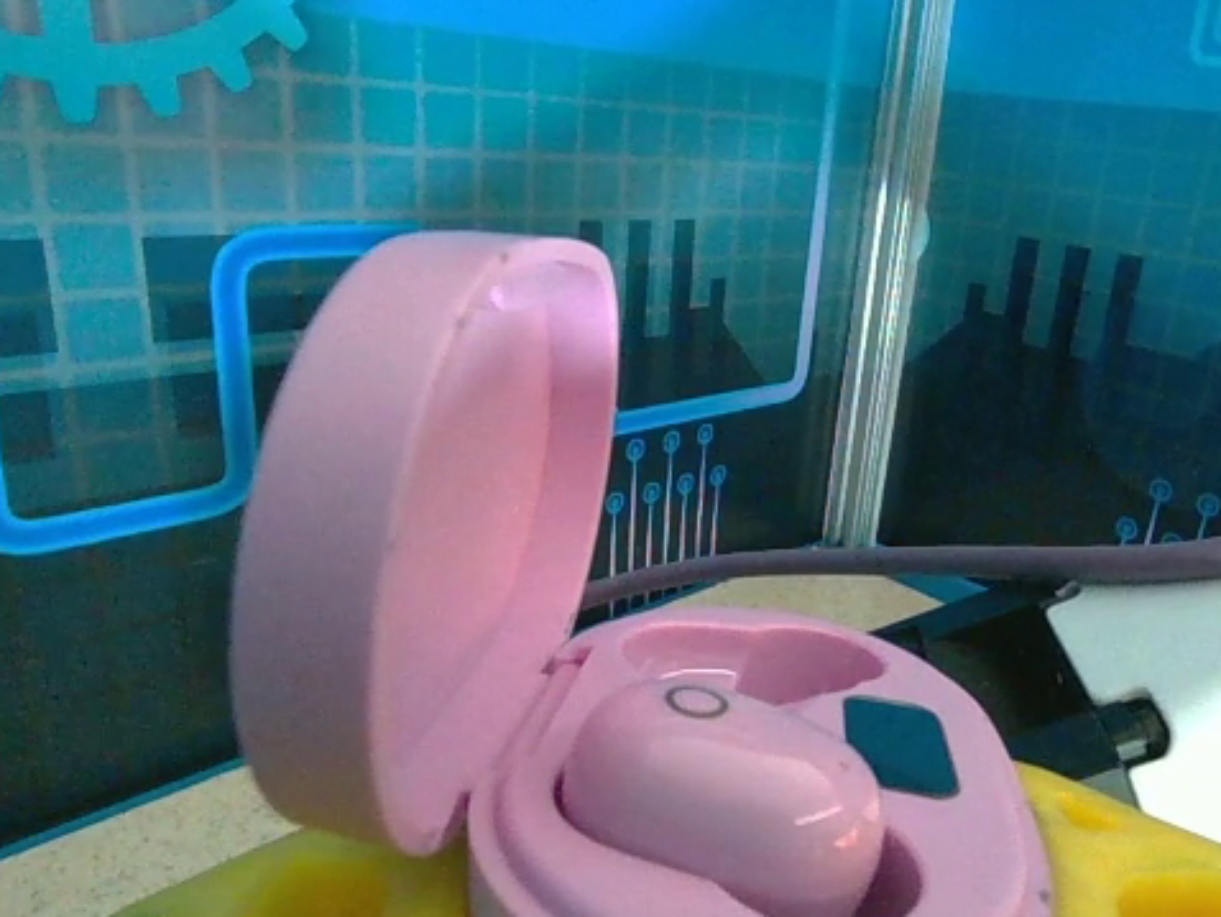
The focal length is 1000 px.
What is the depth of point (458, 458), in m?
0.074
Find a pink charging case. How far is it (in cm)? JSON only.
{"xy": [417, 688], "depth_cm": 6.6}
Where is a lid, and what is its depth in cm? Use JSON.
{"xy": [484, 517], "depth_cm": 8.3}
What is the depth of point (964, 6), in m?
0.793
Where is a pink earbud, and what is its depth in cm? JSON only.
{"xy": [696, 777], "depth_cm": 5.9}
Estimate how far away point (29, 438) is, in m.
0.464
